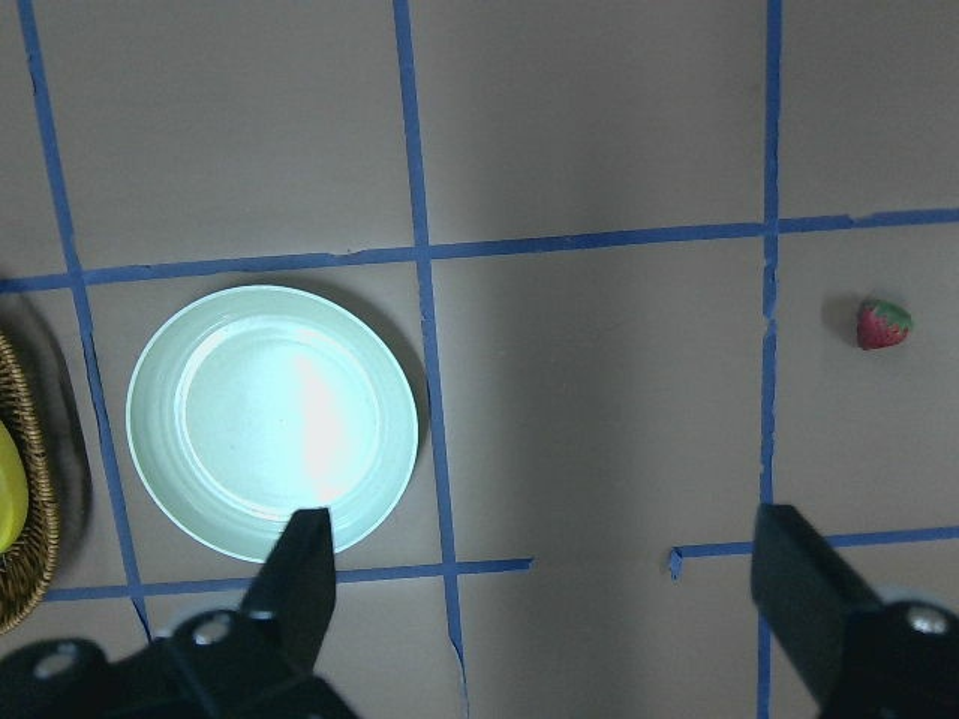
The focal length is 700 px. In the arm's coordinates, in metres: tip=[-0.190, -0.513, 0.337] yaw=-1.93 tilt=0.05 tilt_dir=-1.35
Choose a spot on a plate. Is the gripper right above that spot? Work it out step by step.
Plate: pixel (271, 408)
Going straight down, the gripper lands at: (498, 327)
Gap right in the picture ≈ -0.160 m
Gap up in the picture ≈ -0.053 m
Picture right, in the arm's axes = (cos(yaw), sin(yaw)) = (cos(-1.93), sin(-1.93)) = (-0.352, -0.936)
Picture up, in the arm's axes = (-sin(yaw), cos(yaw)) = (0.936, -0.352)
Move = gap right × picture right + gap up × picture up = -0.160 × (-0.352, -0.936) + (-0.053) × (0.936, -0.352) = (0.007, 0.168) m
New position = tip + move = (-0.190, -0.513) + (0.007, 0.168) = (-0.183, -0.345) m
Distance to move = √(0.007² + 0.168²) = 0.168 m
Lined up (within 0.02 m)? 0.168 ≥ 0.02, so no
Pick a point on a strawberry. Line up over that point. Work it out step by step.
Strawberry: pixel (884, 322)
Going straight down, the gripper lands at: (498, 327)
Gap right in the picture ≈ 0.257 m
Gap up in the picture ≈ 0.001 m
Picture right, in the arm's axes = (cos(yaw), sin(yaw)) = (cos(-1.93), sin(-1.93)) = (-0.352, -0.936)
Picture up, in the arm's axes = (-sin(yaw), cos(yaw)) = (0.936, -0.352)
Move = gap right × picture right + gap up × picture up = 0.257 × (-0.352, -0.936) + 0.001 × (0.936, -0.352) = (-0.090, -0.241) m
New position = tip + move = (-0.190, -0.513) + (-0.090, -0.241) = (-0.280, -0.754) m
Distance to move = √((-0.090)² + (-0.241)²) = 0.257 m
Lined up before the move (within 0.02 m)? 0.257 ≥ 0.02, so no
